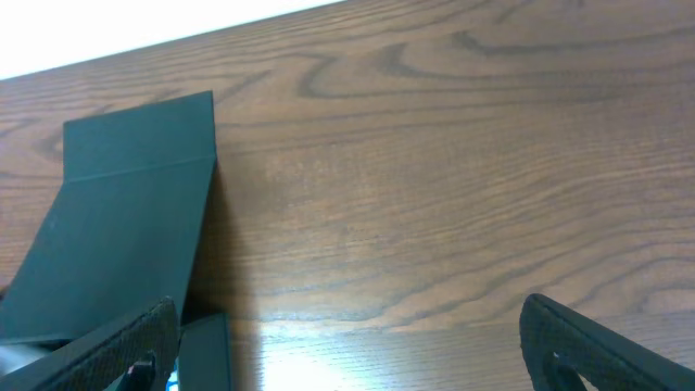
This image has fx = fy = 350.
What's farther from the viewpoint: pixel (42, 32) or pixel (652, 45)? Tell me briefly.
Looks like pixel (42, 32).
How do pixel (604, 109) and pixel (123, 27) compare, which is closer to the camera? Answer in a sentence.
Pixel (604, 109) is the nearer one.
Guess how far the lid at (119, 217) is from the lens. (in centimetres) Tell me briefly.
Close to 36.7 centimetres.
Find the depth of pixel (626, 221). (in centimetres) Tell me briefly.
Roughly 31.1 centimetres from the viewpoint.
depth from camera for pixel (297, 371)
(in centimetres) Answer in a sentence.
The camera is 34.6 centimetres from pixel (297, 371).
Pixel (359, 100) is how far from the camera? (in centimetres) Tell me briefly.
Around 36.9 centimetres.
